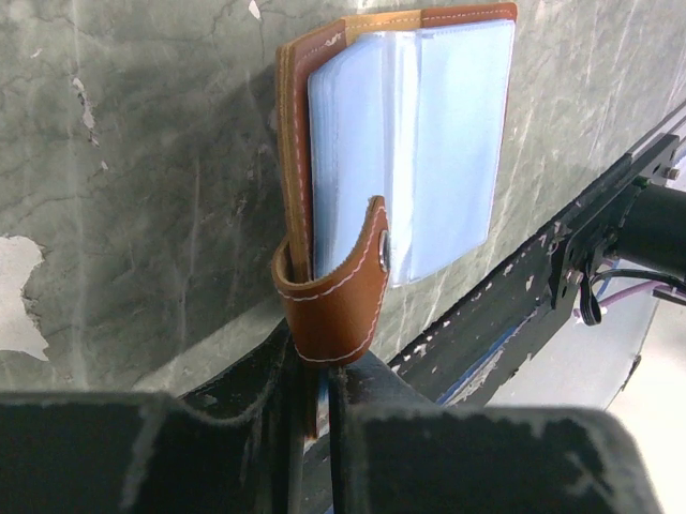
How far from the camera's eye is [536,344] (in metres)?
0.36

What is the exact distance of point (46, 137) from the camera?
0.10 metres

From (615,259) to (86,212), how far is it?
380 millimetres

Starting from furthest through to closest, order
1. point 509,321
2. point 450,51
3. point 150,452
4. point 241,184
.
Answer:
point 509,321 → point 450,51 → point 241,184 → point 150,452

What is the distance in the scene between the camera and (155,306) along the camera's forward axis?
0.13 metres

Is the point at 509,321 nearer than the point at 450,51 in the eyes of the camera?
No

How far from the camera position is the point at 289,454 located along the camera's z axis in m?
0.09

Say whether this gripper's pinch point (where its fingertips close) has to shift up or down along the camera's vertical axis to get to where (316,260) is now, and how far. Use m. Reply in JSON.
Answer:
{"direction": "up", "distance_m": 0.017}

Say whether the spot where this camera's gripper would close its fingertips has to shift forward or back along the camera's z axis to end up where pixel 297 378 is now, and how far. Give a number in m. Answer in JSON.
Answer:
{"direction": "back", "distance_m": 0.047}

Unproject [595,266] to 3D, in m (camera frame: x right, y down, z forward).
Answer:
(0.191, 0.007, 0.351)

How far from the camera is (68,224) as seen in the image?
10.6 cm

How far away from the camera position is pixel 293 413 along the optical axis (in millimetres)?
95

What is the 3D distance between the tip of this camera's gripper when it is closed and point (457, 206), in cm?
9.0

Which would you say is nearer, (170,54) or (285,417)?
(285,417)

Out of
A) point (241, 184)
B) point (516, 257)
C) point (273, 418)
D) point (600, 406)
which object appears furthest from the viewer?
point (600, 406)

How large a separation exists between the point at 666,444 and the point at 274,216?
1018 mm

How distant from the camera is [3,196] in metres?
0.10

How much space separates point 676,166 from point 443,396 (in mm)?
371

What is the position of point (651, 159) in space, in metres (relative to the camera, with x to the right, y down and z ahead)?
(0.252, -0.080, 0.378)

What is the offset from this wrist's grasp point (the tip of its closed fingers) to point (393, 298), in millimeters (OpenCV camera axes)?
(31, 0, 61)

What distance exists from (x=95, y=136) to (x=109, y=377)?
0.07 meters

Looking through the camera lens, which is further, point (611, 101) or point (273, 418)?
point (611, 101)

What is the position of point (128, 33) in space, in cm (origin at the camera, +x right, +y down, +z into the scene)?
(-4.7, -4.9, 10.0)

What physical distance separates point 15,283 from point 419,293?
0.17 meters

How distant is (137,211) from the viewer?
0.12 meters

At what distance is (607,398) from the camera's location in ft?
2.46

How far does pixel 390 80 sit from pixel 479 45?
0.05 m
